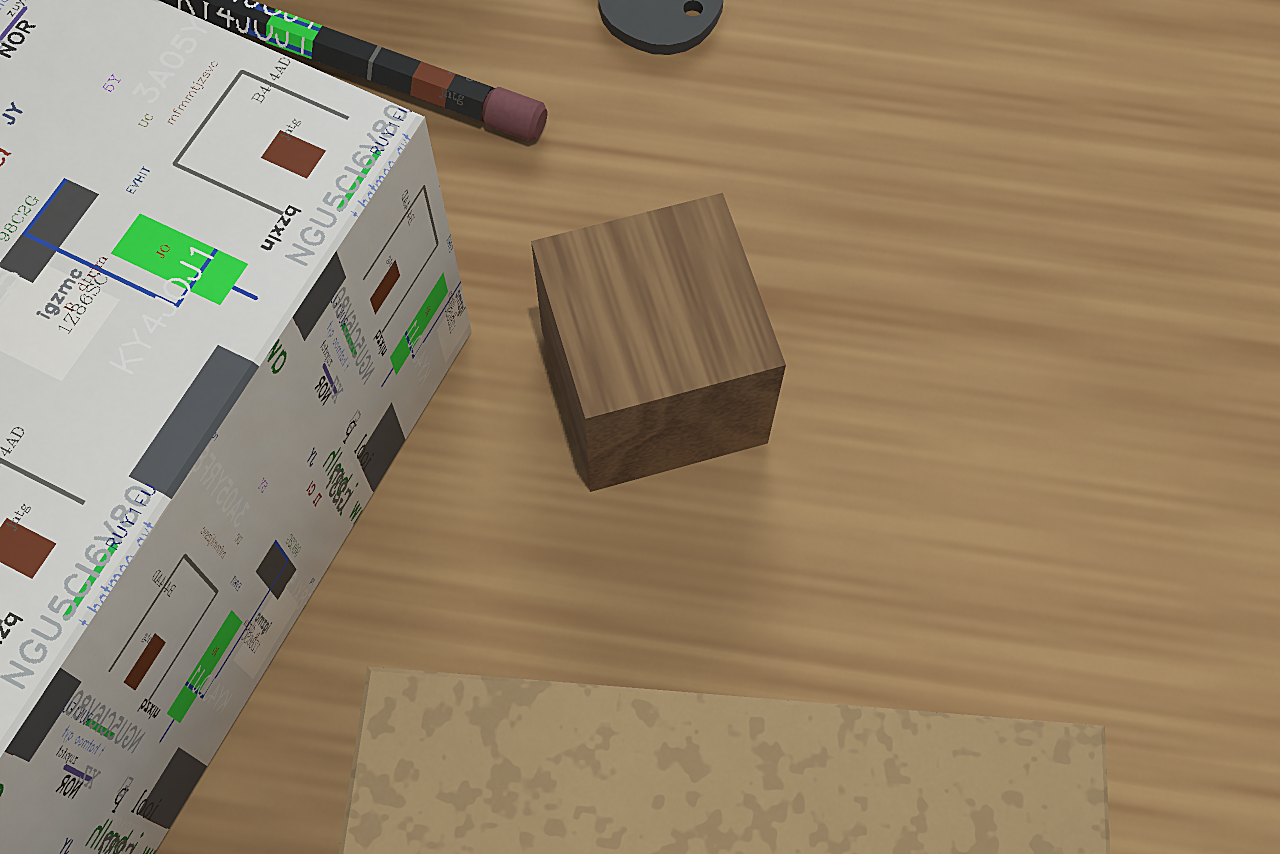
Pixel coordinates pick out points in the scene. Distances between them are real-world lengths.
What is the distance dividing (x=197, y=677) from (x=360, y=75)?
12.8 cm

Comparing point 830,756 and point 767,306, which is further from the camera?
point 767,306

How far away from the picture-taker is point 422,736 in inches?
8.34

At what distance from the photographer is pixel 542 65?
299 mm

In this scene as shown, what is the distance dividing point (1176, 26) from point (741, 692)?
0.544 feet

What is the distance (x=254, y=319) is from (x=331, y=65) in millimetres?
111

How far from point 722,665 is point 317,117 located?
0.111m

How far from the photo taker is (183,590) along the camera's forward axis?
0.205m

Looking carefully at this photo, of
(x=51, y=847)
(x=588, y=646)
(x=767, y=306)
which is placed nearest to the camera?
(x=51, y=847)

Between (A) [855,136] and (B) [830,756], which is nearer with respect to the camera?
(B) [830,756]

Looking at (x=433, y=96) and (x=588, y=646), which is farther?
(x=433, y=96)

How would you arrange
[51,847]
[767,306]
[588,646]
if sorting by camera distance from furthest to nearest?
[767,306] > [588,646] > [51,847]

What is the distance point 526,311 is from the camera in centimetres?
27.7

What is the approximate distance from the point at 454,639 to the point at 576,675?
22 mm

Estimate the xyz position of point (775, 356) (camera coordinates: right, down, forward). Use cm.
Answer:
(2.2, -1.1, 23.7)

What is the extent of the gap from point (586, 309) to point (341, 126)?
5.1 cm

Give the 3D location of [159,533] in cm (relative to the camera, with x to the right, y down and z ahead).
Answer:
(-6.1, 1.4, 19.0)

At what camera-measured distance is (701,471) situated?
0.265m

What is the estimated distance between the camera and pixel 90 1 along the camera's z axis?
21.8 centimetres

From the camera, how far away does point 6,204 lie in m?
0.205

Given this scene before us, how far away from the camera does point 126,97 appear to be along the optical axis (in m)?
0.211

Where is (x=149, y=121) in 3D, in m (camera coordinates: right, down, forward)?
(-0.069, -0.043, 0.210)

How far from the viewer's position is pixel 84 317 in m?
0.198
